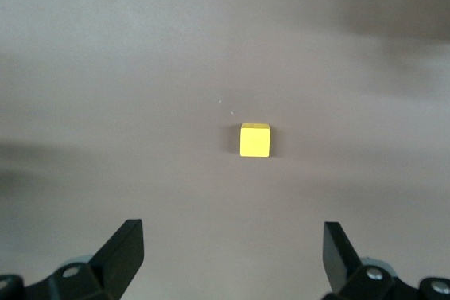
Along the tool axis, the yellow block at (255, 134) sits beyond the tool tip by 35.9 cm.
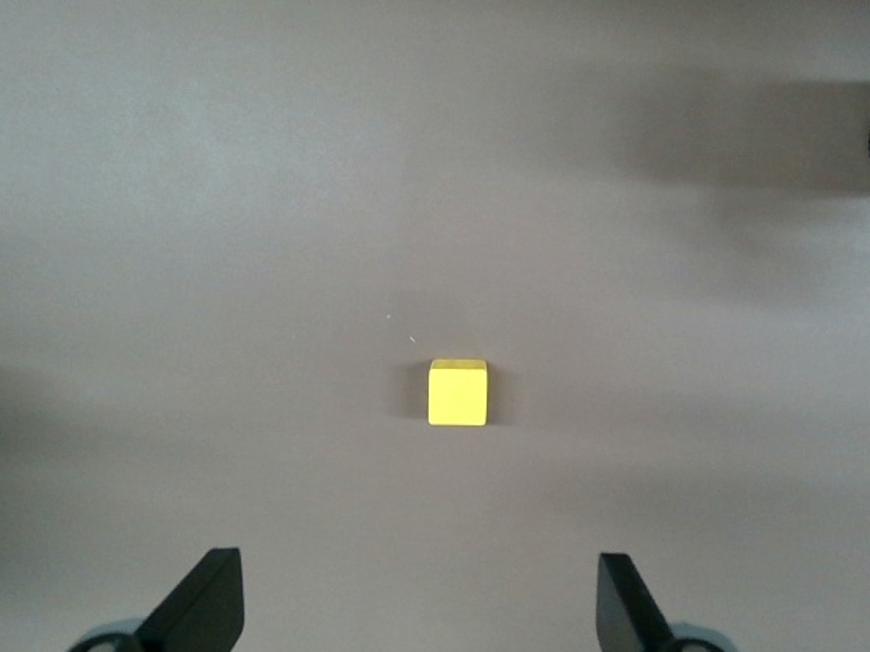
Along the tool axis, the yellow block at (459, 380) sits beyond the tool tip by 35.6 cm.
